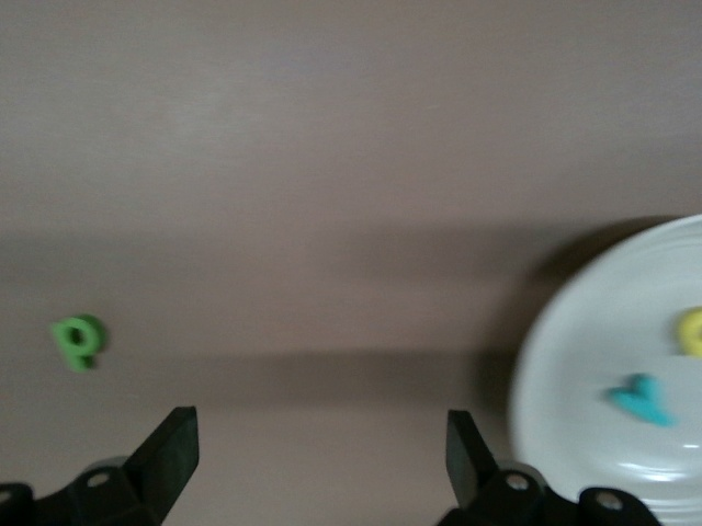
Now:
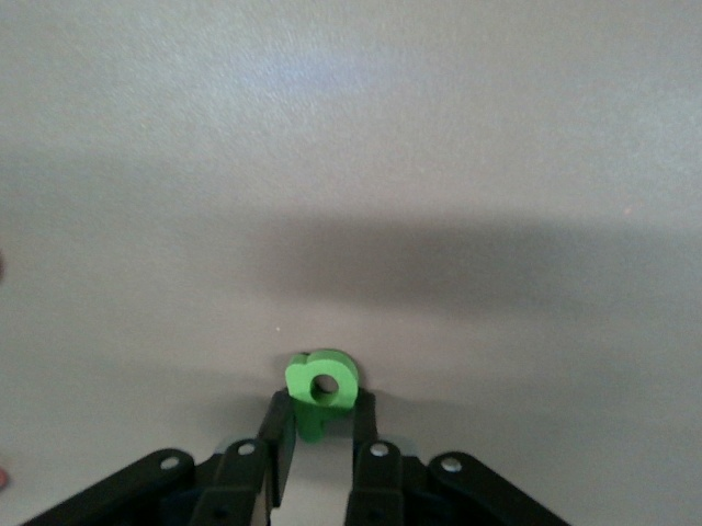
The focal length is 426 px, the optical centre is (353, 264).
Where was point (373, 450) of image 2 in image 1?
on the gripper
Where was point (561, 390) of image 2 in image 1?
[219, 314]
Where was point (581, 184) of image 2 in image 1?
[185, 184]
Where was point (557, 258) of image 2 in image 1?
[187, 230]
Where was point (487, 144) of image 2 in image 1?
[125, 171]
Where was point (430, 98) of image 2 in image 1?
[86, 150]
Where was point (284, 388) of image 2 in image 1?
[58, 338]
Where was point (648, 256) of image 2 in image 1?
[240, 221]
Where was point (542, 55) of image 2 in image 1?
[138, 115]
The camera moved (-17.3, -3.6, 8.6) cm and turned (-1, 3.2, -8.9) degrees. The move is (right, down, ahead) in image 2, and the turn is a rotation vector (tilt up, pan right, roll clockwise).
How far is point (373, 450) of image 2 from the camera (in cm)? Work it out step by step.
In image 1: it moves with the camera, so can't triangulate
Estimated depth ≈ 11.7 cm
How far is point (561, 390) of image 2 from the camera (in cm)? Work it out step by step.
In image 1: (219, 314)
Lens distortion: small
Corrected for the turn = (219, 314) rotated by (1, -3.2, 8.9) degrees = (187, 284)
Shift in x = 187 − 561 = -374 px
Pixels from centre = 187 − 353 = -166 px
Depth = (focal length × move right − pixels from centre × move ahead) / shift = (426 × (-17.3) − (-166) × 8.6) / (-374) = (-7369.8 − (-1427.6)) / (-374) = -5942.2 / (-374) = 15.9 cm
